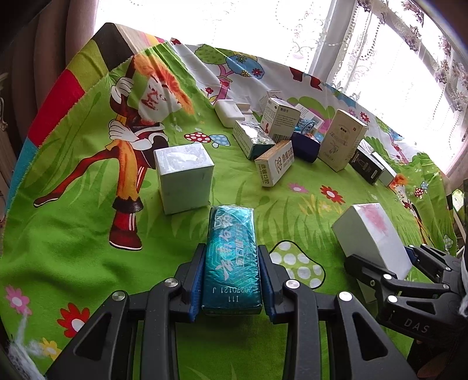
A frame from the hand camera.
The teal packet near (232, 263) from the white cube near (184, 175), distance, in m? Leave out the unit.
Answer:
0.067
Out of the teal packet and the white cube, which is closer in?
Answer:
teal packet
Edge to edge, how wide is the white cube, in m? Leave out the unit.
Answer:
0.040
